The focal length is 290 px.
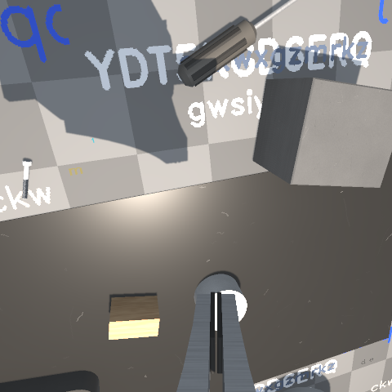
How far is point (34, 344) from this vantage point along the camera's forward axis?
0.247 m

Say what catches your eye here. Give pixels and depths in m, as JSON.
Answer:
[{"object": "bolt", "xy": [25, 179], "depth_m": 0.197}, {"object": "screwdriver", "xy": [222, 50], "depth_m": 0.181}, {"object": "box", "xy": [327, 131], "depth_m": 0.164}, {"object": "block", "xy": [134, 317], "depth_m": 0.228}]

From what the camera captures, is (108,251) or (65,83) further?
(108,251)

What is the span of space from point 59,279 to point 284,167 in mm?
189

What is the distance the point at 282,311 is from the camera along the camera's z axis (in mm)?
295

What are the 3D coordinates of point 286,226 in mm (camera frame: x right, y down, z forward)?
(82, 27, 257)

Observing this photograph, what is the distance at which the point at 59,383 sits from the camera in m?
0.254

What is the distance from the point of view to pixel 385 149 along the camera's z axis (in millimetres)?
176

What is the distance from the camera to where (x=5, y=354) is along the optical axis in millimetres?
245

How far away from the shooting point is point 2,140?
19.0cm

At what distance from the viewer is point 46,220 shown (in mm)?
212

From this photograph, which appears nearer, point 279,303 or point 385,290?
point 279,303

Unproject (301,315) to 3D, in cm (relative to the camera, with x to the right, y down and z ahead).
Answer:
(11.3, 12.9, 30.3)

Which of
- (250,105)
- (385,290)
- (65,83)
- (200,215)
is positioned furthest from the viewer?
(385,290)

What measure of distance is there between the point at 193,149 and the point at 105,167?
64 millimetres

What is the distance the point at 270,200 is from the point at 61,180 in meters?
0.164

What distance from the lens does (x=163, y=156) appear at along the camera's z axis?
0.214 metres

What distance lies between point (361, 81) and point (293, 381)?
1.110 ft
